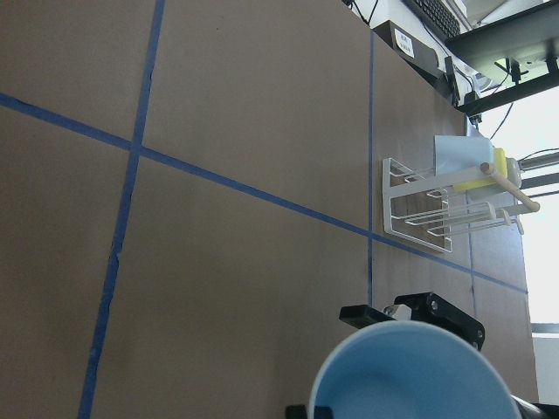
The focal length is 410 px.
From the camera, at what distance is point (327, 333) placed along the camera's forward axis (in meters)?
0.535

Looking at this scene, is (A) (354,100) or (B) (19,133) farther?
(A) (354,100)

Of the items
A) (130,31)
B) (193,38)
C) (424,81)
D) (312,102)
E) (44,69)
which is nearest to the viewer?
(44,69)

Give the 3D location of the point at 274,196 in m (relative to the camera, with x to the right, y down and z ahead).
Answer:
(-0.007, -0.019, 0.507)

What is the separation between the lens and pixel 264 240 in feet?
1.585

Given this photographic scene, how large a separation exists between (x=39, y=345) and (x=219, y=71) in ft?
1.100

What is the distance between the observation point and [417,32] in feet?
3.840

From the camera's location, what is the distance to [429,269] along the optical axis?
76.5 cm

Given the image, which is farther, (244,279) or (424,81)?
(424,81)

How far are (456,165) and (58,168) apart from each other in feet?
1.779

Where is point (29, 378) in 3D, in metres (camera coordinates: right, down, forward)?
(-0.184, 0.122, 0.297)

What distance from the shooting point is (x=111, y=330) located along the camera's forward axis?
34.3 cm

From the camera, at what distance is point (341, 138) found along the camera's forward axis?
632mm

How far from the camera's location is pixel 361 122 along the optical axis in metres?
0.682

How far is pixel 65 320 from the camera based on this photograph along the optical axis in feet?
1.051

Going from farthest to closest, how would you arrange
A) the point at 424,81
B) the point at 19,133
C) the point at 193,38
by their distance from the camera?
the point at 424,81 > the point at 193,38 > the point at 19,133

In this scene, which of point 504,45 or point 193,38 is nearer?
point 193,38

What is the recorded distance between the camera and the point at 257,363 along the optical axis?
17.54 inches

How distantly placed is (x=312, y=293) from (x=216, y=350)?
0.161 metres

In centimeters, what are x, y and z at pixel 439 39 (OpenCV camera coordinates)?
(50.7, -54.7, 128.6)

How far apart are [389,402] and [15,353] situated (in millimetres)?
264

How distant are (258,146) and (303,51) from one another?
0.195 metres

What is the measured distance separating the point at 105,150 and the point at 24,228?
95mm
